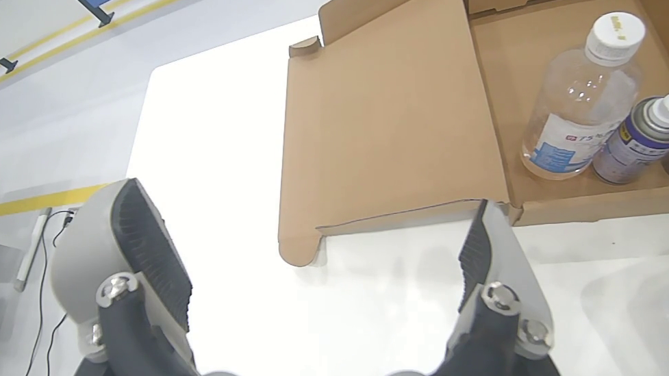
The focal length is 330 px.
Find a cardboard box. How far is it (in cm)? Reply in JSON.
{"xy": [409, 115], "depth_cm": 38.1}
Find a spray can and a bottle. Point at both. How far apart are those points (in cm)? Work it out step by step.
Spray can: pixel (655, 127), depth ≈ 23.7 cm
Bottle: pixel (591, 85), depth ≈ 22.4 cm
Offset in the image plane ≈ 7.3 cm
Depth offset = 23.7 - 22.4 = 1.3 cm
Total distance = sqrt(offset in the image plane^2 + depth offset^2) = sqrt(7.3^2 + 1.3^2) = 7.4 cm
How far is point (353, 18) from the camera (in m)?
0.473
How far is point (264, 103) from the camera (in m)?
0.533
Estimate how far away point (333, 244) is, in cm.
40.4
